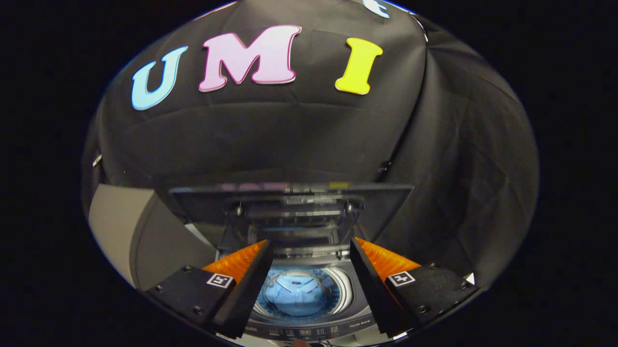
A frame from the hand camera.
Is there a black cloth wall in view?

Yes.

